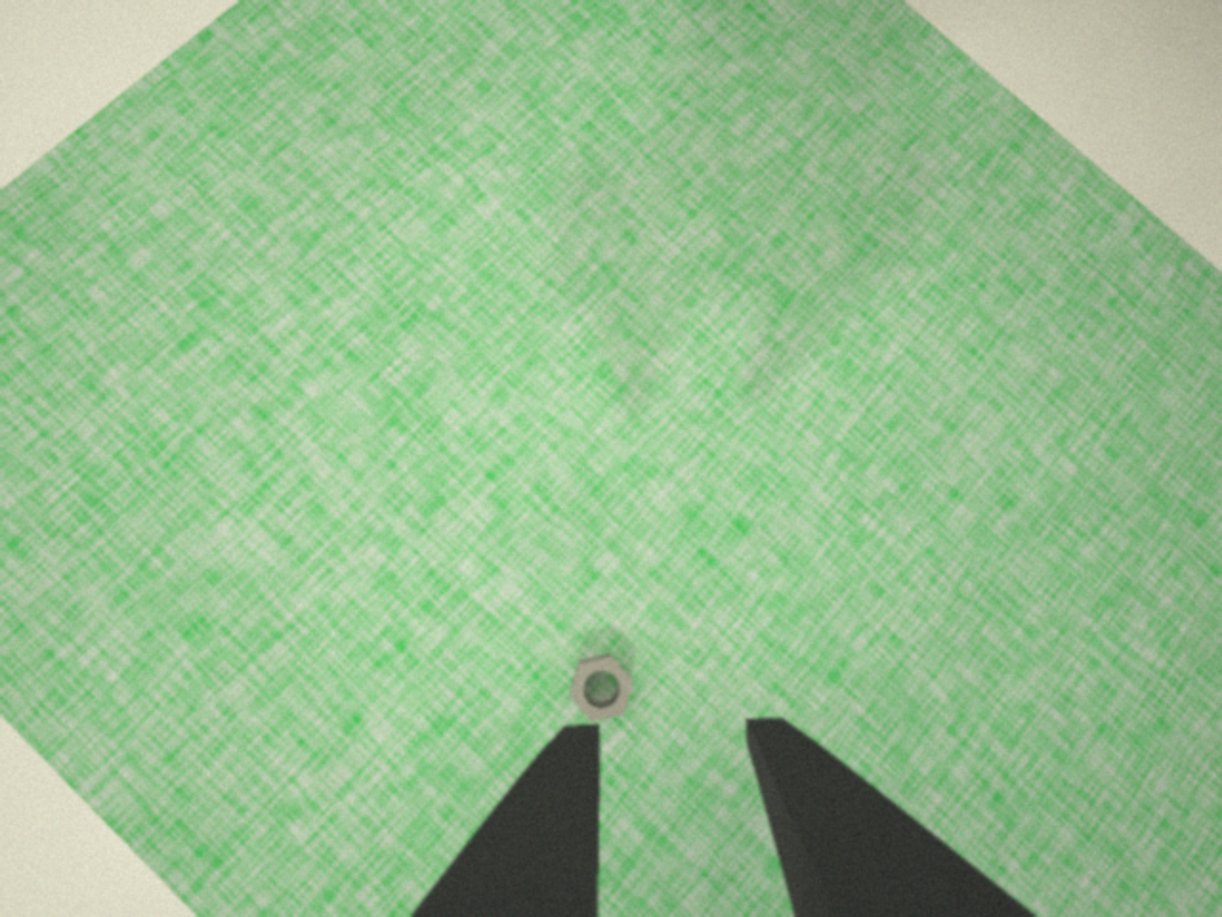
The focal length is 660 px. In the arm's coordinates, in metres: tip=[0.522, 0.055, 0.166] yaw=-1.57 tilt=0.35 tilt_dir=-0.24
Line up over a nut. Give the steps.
Nut: pixel (608, 705)
Going straight down, the gripper lands at: (631, 665)
Gap right in the picture ≈ -0.010 m
Gap up in the picture ≈ -0.011 m
Picture right, in the arm's axes = (cos(yaw), sin(yaw)) = (cos(-1.57), sin(-1.57)) = (0.001, -1.000)
Picture up, in the arm's axes = (-sin(yaw), cos(yaw)) = (1.000, 0.001)
Move = gap right · picture right + gap up · picture up = -0.010 · (0.001, -1.000) + (-0.011) · (1.000, 0.001) = (-0.011, 0.010) m
Target = tip + move = (0.522, 0.055) + (-0.011, 0.010) = (0.511, 0.065) m
Distance to move = √((-0.011)² + 0.010²) = 0.015 m
Lined up before the move (within 0.02 m)? 0.015 < 0.02, so yes
